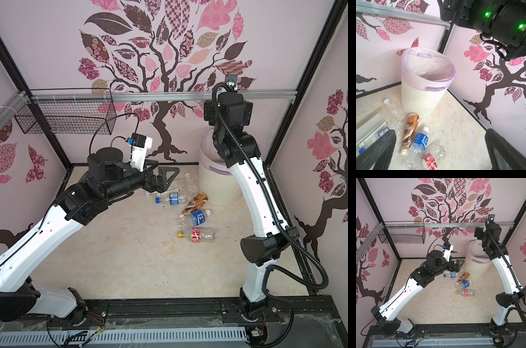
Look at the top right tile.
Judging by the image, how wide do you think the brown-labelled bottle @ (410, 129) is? Close to 5.0 centimetres.
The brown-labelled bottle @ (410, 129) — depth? Maybe 44.4 centimetres.
